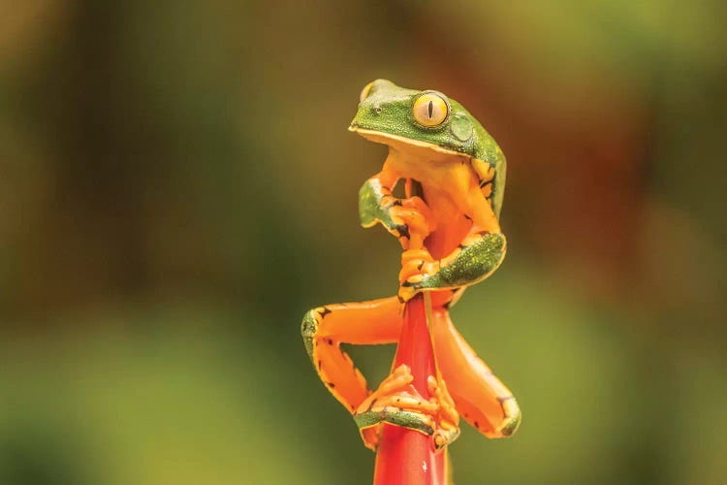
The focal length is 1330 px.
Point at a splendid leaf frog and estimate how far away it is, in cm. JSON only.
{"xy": [426, 266], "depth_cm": 26.9}
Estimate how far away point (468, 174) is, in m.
0.274
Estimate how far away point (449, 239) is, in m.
0.281
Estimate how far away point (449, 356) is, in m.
0.286
